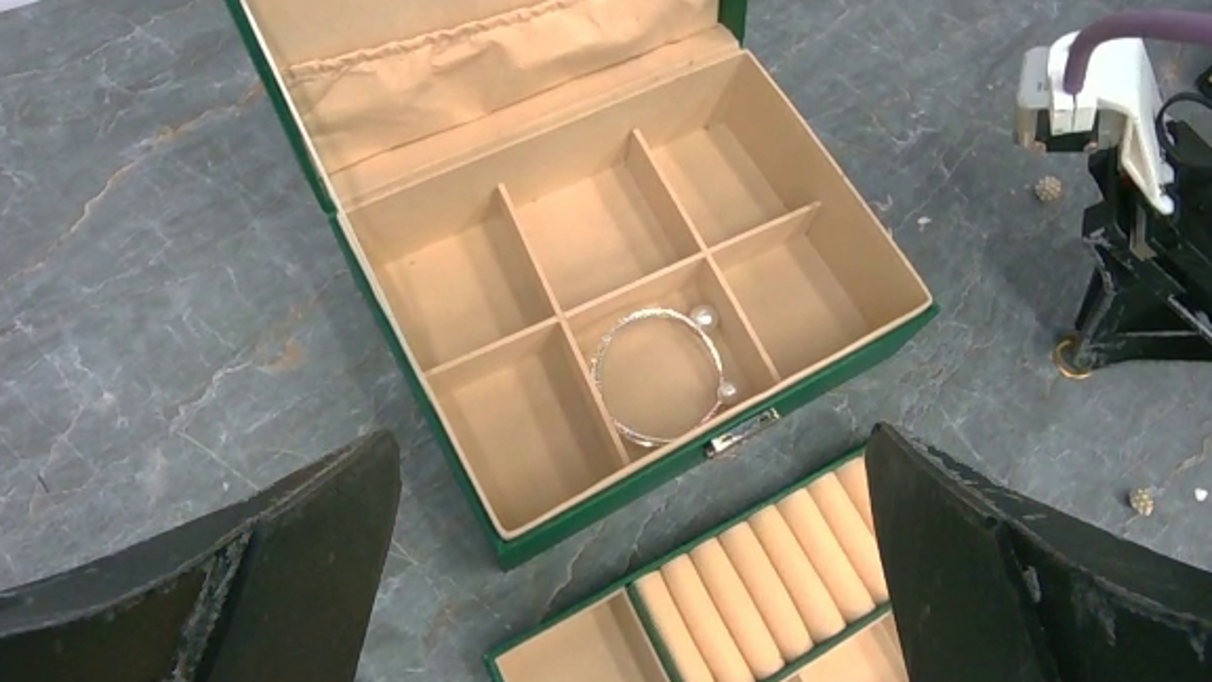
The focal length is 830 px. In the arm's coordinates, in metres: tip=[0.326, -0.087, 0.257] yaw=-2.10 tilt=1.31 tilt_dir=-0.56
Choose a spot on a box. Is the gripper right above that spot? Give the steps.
Box: pixel (546, 144)
Where the gripper would land: (594, 610)
Gap right in the picture ≈ -0.028 m
Gap up in the picture ≈ 0.212 m
Picture right, in the arm's axes = (cos(yaw), sin(yaw)) = (cos(-2.10), sin(-2.10)) = (-0.505, -0.863)
Picture up, in the arm's axes = (-sin(yaw), cos(yaw)) = (0.863, -0.505)
Move = gap right × picture right + gap up × picture up = -0.028 × (-0.505, -0.863) + 0.212 × (0.863, -0.505) = (0.197, -0.083) m
Goal = tip + move = (0.326, -0.087) + (0.197, -0.083) = (0.523, -0.170) m
Distance to move = √(0.197² + (-0.083)²) = 0.214 m
Lined up (within 0.02 m)? 0.214 ≥ 0.02, so no
